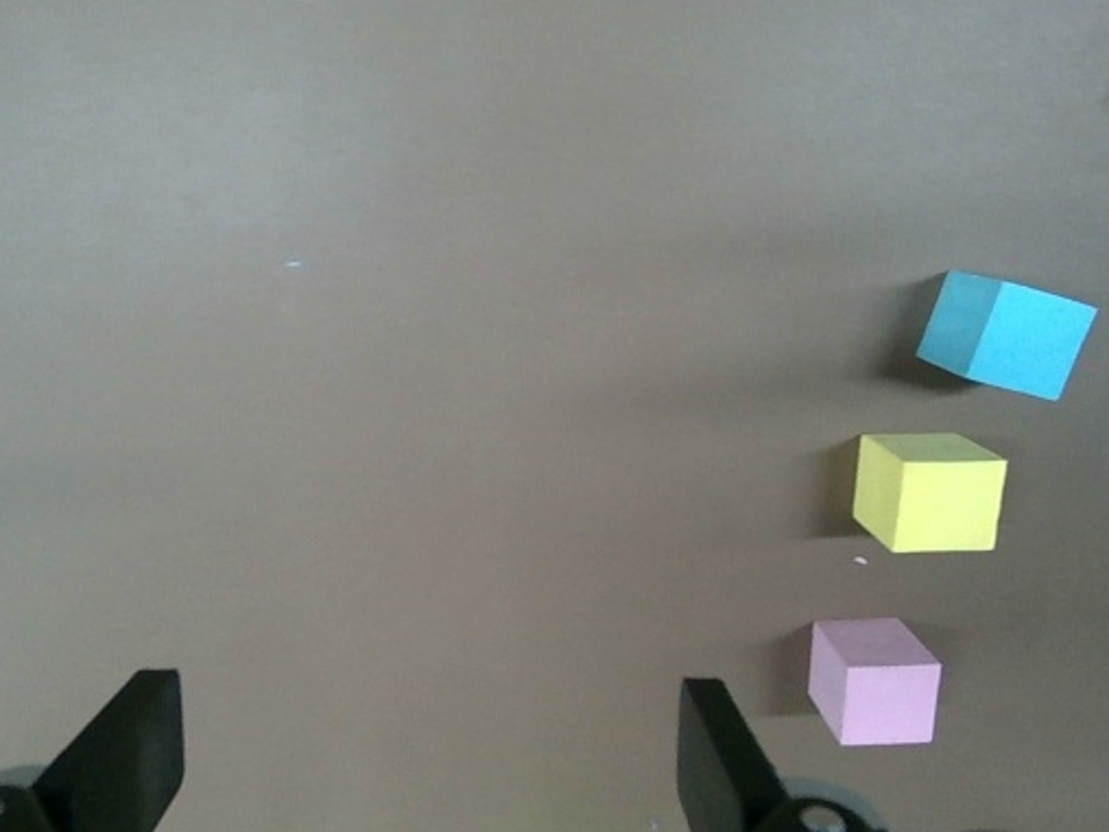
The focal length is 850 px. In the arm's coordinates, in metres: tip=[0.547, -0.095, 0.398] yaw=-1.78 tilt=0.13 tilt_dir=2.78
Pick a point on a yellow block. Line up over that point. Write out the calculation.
Yellow block: pixel (926, 488)
Going straight down, the gripper lands at: (480, 364)
Offset right in the picture ≈ 0.270 m
Offset up in the picture ≈ -0.071 m
Picture right, in the arm's axes = (cos(yaw), sin(yaw)) = (cos(-1.78), sin(-1.78)) = (-0.208, -0.978)
Picture up, in the arm's axes = (-sin(yaw), cos(yaw)) = (0.978, -0.208)
Move = offset right * picture right + offset up * picture up = 0.270 * (-0.208, -0.978) + (-0.071) * (0.978, -0.208) = (-0.126, -0.249) m
Target = tip + move = (0.547, -0.095) + (-0.126, -0.249) = (0.421, -0.344) m
Distance to move = sqrt((-0.126)^2 + (-0.249)^2) = 0.279 m
Lined up to begin with (within 0.02 m)? 0.279 >= 0.02, so no
